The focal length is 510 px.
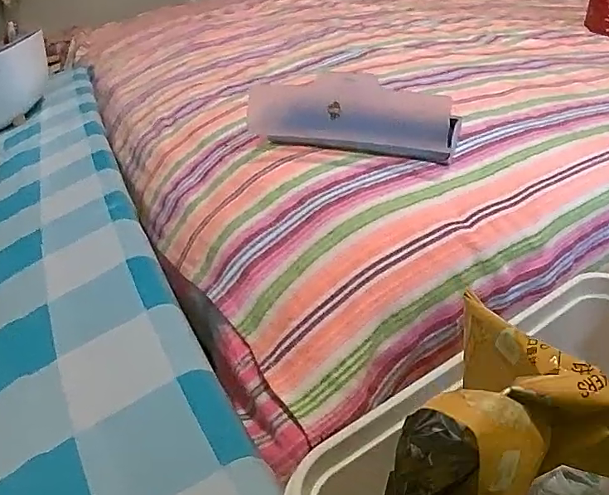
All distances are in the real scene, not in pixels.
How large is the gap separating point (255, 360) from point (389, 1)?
0.954m

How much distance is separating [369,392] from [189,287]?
15.3cm

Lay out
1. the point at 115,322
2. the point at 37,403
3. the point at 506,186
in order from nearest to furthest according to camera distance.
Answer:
the point at 37,403 < the point at 115,322 < the point at 506,186

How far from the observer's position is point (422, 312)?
282mm

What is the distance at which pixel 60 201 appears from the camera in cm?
40.4

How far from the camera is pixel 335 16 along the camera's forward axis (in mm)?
845

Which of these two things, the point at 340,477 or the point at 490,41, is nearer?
the point at 340,477

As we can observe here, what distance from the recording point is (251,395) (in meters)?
0.267

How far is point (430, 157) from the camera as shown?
35.5cm

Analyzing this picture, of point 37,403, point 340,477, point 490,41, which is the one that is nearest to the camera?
point 340,477

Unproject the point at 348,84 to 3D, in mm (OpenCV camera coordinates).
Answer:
(25, -115, 347)

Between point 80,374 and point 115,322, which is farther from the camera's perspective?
point 115,322

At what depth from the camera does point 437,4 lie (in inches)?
38.40

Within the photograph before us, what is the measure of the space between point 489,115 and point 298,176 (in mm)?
188

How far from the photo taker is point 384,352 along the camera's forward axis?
0.267 metres

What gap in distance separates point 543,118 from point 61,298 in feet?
1.340

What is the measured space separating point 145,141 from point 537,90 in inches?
15.95

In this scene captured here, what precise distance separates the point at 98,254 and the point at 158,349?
11.3 cm

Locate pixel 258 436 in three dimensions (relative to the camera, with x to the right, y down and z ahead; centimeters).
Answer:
(-2.7, 9.7, 25.8)

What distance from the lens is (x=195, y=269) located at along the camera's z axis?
0.347 meters

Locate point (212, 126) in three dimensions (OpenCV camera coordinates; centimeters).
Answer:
(-8.9, -11.4, 46.7)

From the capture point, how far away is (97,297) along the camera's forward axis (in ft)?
0.942
